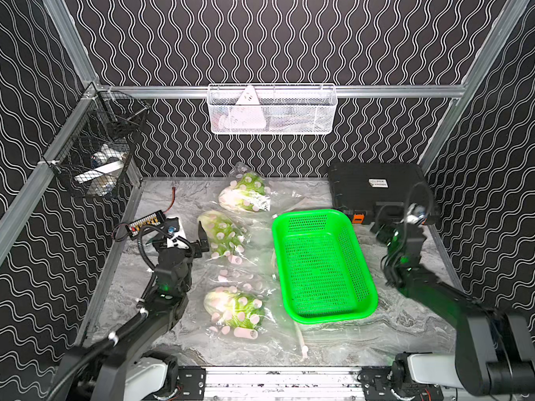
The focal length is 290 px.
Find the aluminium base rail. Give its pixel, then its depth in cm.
(337, 382), 76.8 cm
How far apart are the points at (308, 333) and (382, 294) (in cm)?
27.2
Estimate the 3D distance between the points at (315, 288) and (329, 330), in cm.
13.2
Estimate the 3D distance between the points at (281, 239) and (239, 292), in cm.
27.1
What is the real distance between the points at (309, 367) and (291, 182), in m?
0.695
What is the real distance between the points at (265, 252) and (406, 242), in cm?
47.5
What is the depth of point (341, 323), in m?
0.862
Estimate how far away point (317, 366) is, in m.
0.792
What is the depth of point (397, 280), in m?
0.672
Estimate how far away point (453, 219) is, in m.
1.023
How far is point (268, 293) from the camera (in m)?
0.826
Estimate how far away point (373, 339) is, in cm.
83.4
